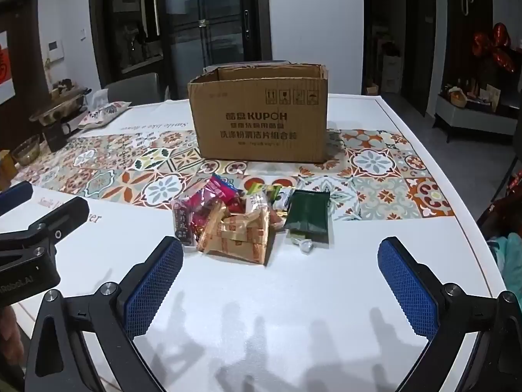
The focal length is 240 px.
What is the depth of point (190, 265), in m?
0.25
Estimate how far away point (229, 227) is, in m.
0.25
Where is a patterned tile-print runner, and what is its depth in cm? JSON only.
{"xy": [374, 177], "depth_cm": 37.7}
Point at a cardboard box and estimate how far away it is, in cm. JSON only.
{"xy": [249, 112], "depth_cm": 37.7}
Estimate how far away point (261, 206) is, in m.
0.30
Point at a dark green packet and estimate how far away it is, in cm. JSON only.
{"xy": [307, 214], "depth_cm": 29.6}
